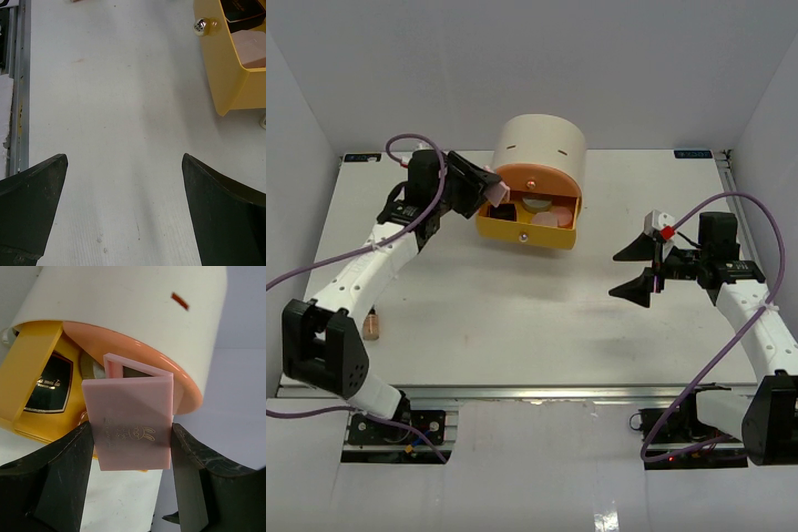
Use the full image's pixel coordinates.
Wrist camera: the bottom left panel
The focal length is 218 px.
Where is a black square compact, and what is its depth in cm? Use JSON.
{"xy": [50, 385], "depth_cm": 22.9}
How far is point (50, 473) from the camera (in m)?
0.077
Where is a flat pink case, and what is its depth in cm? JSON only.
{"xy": [133, 424], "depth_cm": 13.8}
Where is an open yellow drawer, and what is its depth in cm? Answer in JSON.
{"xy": [14, 396], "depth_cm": 16.1}
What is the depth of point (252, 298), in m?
0.526
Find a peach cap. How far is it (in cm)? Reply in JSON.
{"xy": [155, 357], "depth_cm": 17.4}
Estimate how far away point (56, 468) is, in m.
0.083
